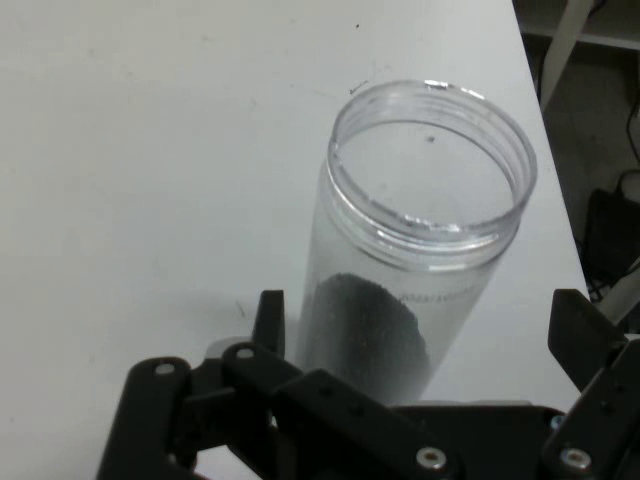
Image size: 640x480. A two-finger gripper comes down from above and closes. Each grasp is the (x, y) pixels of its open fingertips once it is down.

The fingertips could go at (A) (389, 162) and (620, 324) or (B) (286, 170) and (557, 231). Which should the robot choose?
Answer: B

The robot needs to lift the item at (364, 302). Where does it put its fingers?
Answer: [[289, 184], [543, 263]]

